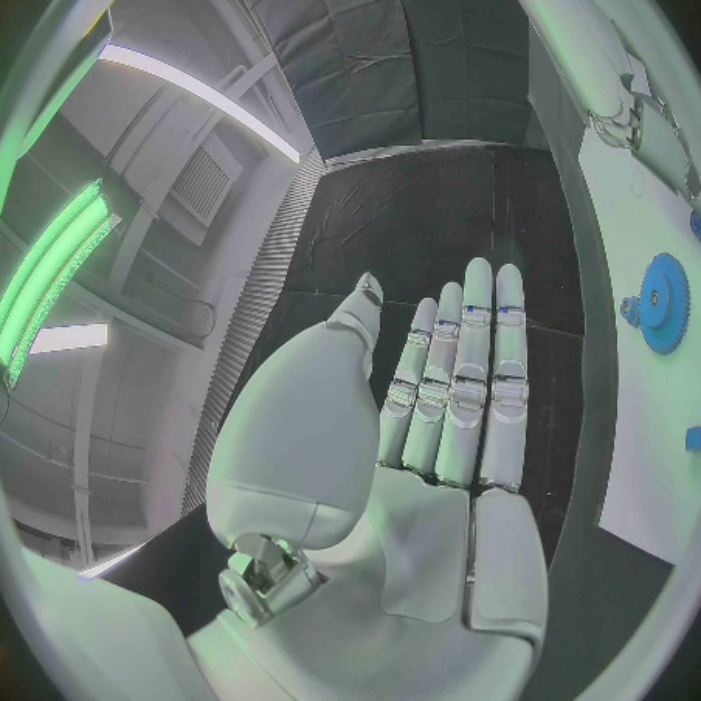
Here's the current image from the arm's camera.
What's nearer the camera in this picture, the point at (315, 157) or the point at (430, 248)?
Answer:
point at (430, 248)
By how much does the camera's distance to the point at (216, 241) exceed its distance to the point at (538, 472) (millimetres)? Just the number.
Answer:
1108
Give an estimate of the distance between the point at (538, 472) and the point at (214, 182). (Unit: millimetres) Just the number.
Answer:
2465
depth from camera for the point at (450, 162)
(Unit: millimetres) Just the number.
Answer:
860
